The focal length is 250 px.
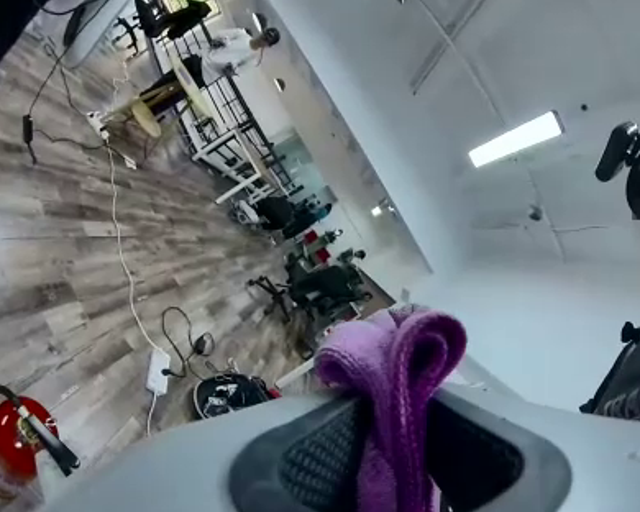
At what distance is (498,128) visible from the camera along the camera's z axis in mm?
2143

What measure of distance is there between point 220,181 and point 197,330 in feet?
10.435

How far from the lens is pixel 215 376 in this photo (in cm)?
123.8

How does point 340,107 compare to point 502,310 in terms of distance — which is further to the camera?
point 340,107

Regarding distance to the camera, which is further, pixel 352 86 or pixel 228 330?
pixel 352 86

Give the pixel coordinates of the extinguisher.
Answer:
(15, 440)

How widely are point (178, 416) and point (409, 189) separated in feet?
11.636

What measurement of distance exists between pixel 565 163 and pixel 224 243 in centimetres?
352.8

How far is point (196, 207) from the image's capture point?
257.1cm

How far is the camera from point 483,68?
1.910 meters

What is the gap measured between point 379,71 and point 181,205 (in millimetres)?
3402

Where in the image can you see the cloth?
[397, 417]

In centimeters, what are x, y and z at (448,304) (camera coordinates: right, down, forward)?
(151.4, 59.0, 265.1)

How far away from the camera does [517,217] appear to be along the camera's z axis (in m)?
2.320

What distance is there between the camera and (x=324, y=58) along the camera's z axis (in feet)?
10.937

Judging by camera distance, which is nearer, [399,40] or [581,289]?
[581,289]

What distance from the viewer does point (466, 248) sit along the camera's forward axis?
11.323ft

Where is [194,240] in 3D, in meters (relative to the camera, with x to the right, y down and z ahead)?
(-1.101, -0.136, 2.178)

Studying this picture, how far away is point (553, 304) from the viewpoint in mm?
1461
